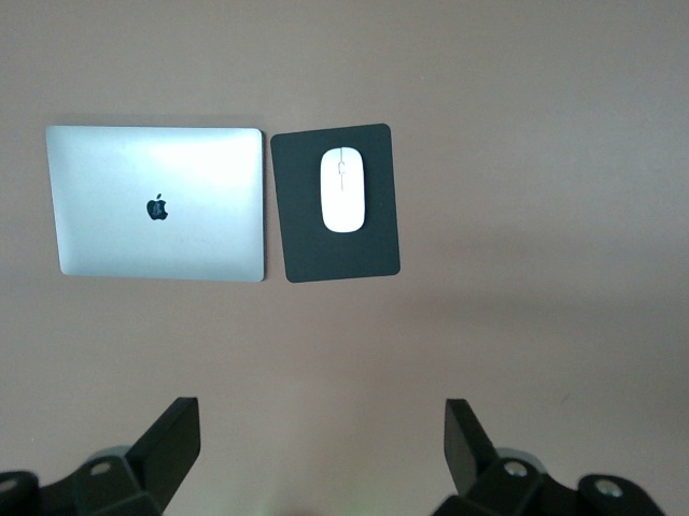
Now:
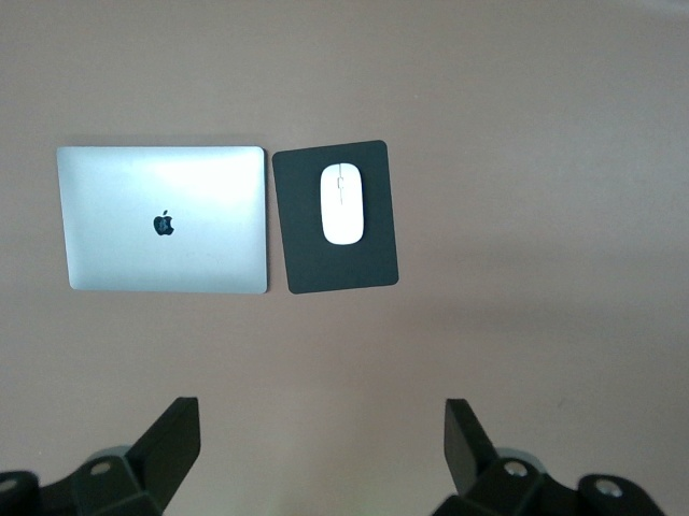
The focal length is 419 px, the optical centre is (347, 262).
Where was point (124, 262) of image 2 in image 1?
[116, 247]
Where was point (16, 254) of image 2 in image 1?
[5, 237]
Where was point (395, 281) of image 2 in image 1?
[396, 270]
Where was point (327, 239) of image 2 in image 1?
[327, 226]
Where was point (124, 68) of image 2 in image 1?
[116, 43]
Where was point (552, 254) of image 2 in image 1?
[561, 245]
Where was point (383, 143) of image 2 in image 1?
[387, 127]
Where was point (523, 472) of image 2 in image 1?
on the gripper
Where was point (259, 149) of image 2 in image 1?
[258, 132]
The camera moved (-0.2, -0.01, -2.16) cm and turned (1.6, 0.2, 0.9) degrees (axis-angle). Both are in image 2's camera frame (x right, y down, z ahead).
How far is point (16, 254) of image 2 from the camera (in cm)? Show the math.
Same point in image 1: (5, 237)
Lens distortion: small
Without the rotation = (5, 237) rotated by (-1.6, -0.2, -0.9) degrees = (3, 254)
Disparity in x = 3 - 16 = -13 px
Pixels from centre = 3 - 347 = -344 px
Depth = (focal length * move right - pixels from centre * move ahead) / disparity = (419 * (-0.2) - (-344) * (-2.16)) / (-13) = (-83.8 - 743.04) / (-13) = -826.84 / (-13) = 63.6 cm
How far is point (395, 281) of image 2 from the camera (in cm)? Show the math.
Same point in image 1: (396, 270)
Lens distortion: small
Without the rotation = (396, 270) rotated by (-1.6, -0.2, -0.9) degrees = (395, 281)
Disparity in x = 395 - 395 = 0 px, too small to triangulate
Depth ≈ 61.5 cm
